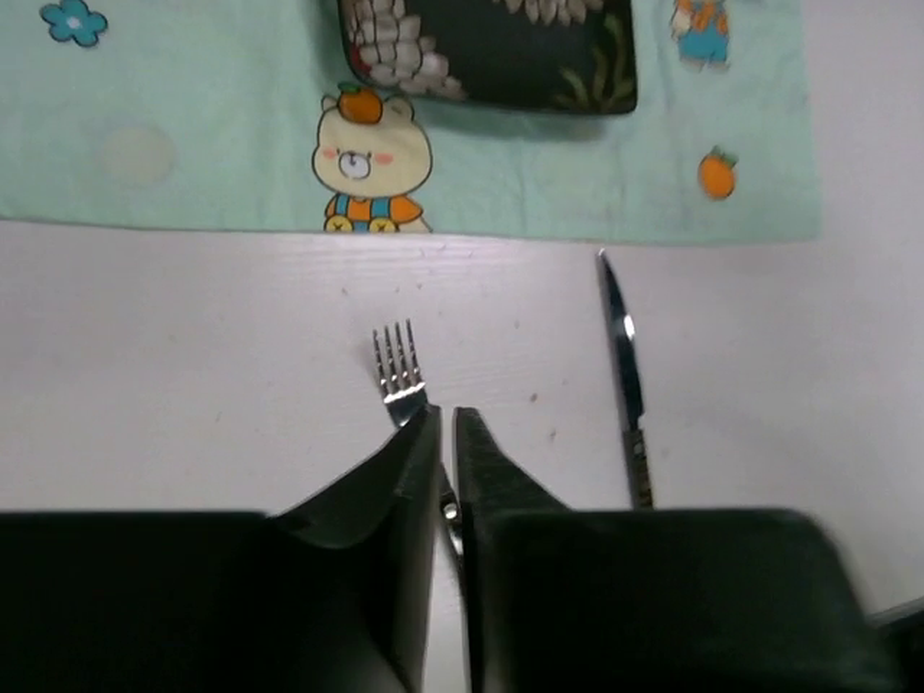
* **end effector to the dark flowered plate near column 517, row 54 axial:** 0.284m.
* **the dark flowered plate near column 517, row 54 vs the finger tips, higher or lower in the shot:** Higher.
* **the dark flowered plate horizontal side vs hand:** Right.
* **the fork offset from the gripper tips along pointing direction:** 0.107m.
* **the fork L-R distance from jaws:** 0.030m left.
